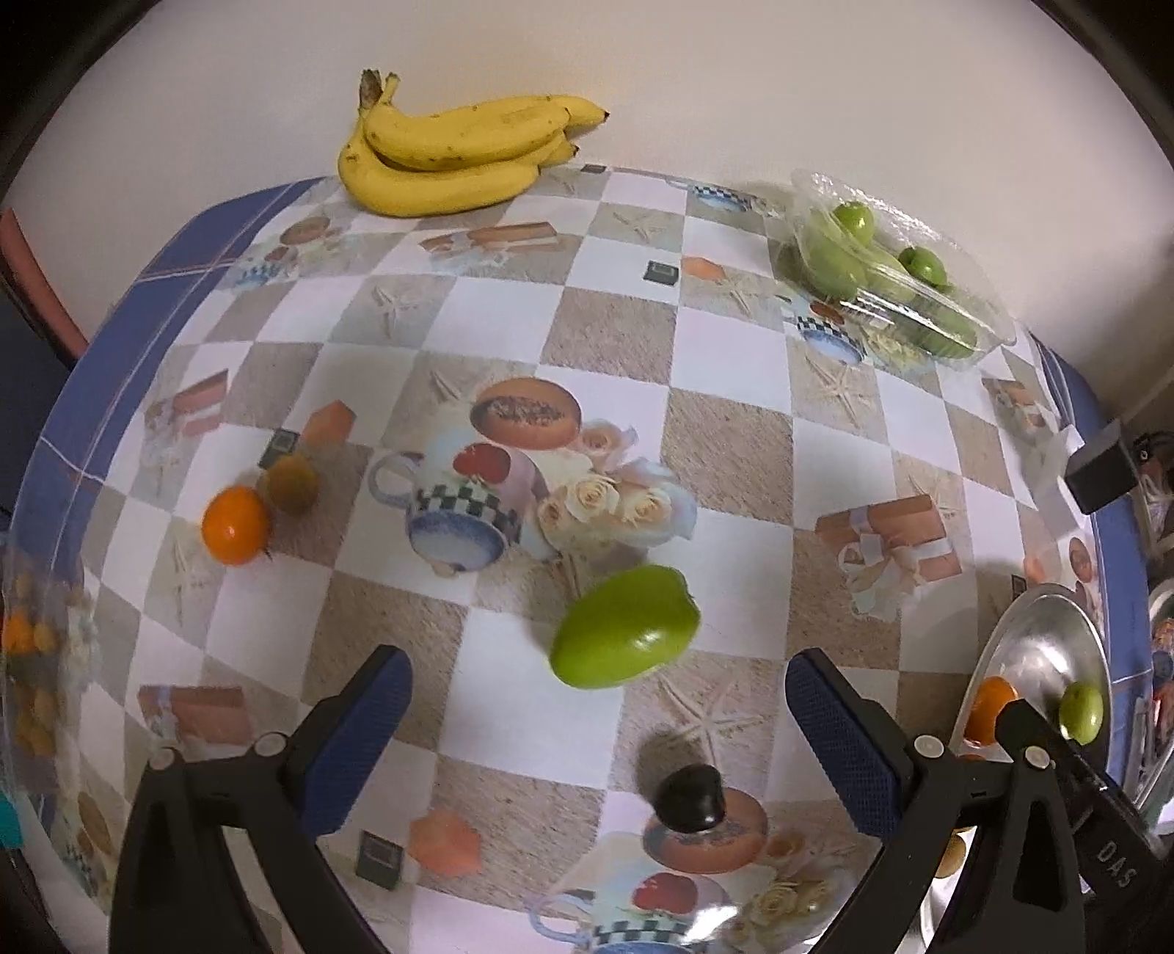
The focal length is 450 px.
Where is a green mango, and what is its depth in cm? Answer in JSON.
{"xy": [624, 625], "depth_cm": 14.5}
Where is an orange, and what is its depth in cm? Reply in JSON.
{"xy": [235, 525], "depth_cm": 15.2}
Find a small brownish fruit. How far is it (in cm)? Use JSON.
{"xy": [291, 482], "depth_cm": 17.1}
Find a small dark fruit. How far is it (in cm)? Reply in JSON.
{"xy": [689, 796], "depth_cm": 13.5}
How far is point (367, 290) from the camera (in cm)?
23.8
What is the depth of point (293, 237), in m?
0.267
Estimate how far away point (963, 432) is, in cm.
23.2
